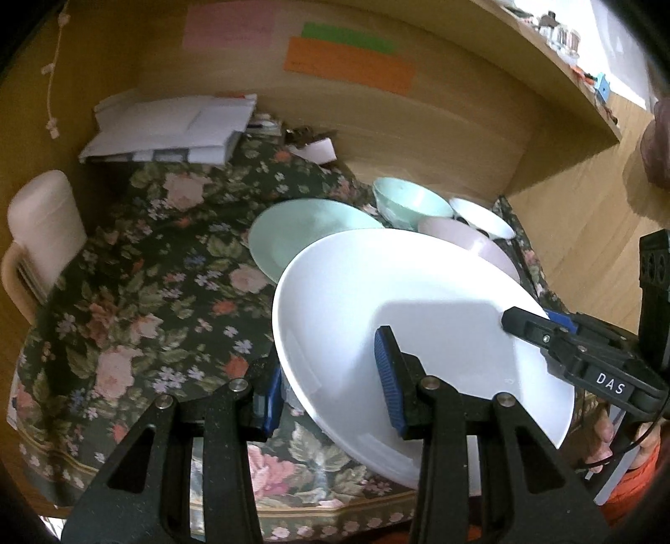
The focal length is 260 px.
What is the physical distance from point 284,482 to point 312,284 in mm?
145

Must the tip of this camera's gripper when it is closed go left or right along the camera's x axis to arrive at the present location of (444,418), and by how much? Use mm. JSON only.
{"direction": "right", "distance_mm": 31}

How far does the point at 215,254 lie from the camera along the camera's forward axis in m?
0.27

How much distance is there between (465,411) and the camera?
0.07 meters

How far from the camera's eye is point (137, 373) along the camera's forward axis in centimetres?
15.1

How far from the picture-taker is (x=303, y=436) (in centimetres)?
15.7

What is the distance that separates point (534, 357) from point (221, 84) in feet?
1.66

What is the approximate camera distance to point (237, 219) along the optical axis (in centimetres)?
32.5

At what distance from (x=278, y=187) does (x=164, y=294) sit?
193mm

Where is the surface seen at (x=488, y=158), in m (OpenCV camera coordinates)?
(0.327, -0.236, 0.438)

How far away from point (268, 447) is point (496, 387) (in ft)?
0.52

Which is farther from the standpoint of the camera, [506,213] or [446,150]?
[506,213]

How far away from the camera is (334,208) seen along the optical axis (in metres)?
0.37

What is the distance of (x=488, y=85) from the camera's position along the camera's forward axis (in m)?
0.32

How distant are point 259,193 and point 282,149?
0.07m

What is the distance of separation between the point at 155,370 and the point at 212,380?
0.168ft

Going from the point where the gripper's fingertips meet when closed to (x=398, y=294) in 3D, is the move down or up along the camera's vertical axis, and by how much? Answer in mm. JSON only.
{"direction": "up", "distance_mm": 19}

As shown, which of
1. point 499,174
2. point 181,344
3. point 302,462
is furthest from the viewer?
point 499,174

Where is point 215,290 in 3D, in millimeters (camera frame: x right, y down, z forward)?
(-119, 21, 236)

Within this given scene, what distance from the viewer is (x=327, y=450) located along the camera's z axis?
15.4 centimetres

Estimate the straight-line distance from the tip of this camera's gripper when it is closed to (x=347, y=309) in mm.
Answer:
17

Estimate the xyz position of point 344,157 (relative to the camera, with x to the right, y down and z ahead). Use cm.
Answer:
(1.8, -19.8, 42.6)

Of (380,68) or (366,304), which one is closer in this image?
(366,304)

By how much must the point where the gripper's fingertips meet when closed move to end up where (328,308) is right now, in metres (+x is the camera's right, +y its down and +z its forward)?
(-0.003, -0.015, 0.001)

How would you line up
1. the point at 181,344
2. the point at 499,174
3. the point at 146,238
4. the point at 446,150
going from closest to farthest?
1. the point at 181,344
2. the point at 146,238
3. the point at 446,150
4. the point at 499,174

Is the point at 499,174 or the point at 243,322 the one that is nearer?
the point at 243,322

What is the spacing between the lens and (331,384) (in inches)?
3.98
